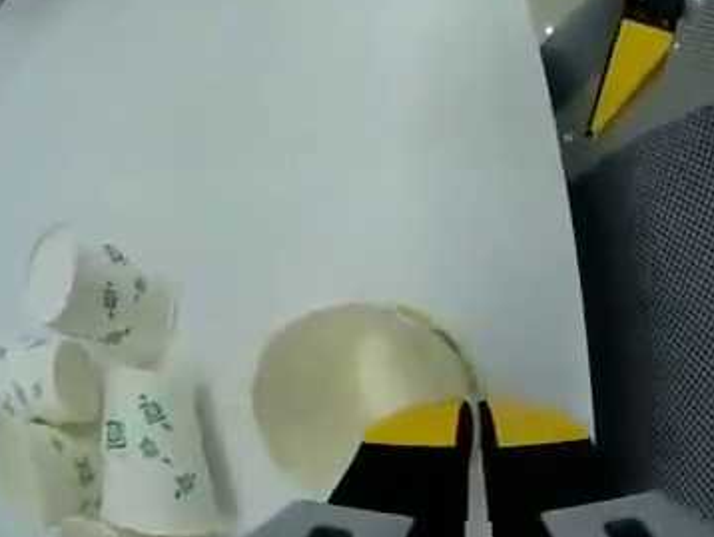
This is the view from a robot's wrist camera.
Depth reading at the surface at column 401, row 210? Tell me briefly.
That's 24.7 cm.
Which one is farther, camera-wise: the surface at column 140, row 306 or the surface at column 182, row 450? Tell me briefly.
The surface at column 140, row 306, it's more distant.
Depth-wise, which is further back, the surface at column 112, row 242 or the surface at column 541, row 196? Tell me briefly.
the surface at column 112, row 242
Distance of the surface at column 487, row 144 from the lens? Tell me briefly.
Maybe 24.7 cm.
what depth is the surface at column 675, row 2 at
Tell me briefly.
10.1 cm or so.
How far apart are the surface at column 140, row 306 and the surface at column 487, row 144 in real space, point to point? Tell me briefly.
Close to 23.6 cm.
